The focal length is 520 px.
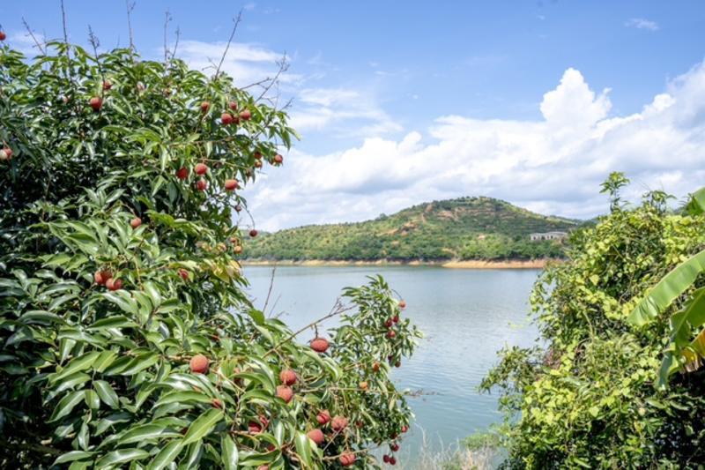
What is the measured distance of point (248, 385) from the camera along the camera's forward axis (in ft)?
4.94

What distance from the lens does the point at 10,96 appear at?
2625 mm

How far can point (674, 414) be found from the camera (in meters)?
3.94

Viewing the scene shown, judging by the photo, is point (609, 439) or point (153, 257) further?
point (609, 439)

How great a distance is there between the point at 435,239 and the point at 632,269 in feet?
238

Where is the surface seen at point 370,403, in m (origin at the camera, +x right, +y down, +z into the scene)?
(0.11, 1.03, 3.21)

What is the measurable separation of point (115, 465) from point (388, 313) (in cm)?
225

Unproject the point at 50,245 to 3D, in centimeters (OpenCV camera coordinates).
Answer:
(-131, 5, 228)

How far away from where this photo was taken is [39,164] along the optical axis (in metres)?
2.35

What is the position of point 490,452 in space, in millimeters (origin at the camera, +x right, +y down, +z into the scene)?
(2008, 3169, 7633)

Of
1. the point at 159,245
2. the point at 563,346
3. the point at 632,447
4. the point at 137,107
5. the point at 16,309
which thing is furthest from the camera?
the point at 563,346

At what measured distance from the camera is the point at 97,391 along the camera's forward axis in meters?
1.53

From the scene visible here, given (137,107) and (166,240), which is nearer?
(166,240)

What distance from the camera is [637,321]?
12.6ft

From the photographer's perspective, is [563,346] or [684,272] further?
[563,346]

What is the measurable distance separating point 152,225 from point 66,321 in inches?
29.7

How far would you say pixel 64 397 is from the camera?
1.50 metres

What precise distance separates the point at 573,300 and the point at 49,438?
4.21 meters

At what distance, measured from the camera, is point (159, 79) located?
10.0ft

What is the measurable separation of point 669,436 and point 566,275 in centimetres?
155

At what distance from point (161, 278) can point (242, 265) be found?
134 centimetres

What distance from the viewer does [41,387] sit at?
1750mm

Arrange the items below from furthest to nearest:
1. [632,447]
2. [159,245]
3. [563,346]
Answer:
[563,346] → [632,447] → [159,245]
